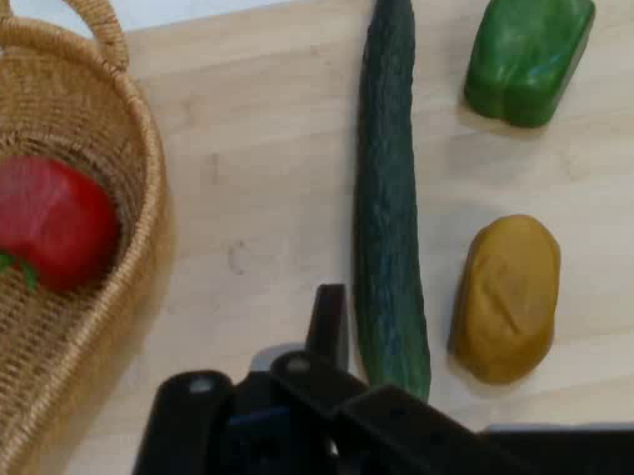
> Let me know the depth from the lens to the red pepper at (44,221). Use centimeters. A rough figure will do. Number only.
41
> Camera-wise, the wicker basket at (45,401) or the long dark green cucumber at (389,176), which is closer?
wicker basket
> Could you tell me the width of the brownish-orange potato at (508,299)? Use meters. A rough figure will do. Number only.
0.05
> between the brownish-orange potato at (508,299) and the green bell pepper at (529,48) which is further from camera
green bell pepper
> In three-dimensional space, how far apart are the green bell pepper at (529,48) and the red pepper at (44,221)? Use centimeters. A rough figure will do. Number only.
29
